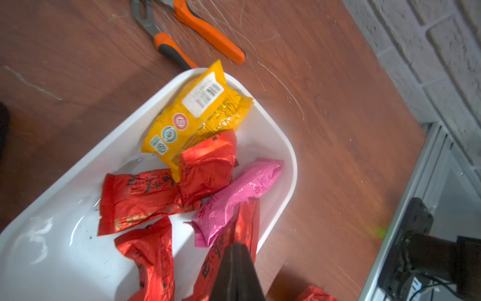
| the red tea bag at (141,198) z-depth | 17.3 cm. |
| nearer to lens (the pink bag at (258,177) / the red packet at (208,161)) | The red packet. |
| the white storage box distance to camera | 16.3 cm. |
| the red packet at (208,161) width, estimated | 6.1 cm. |
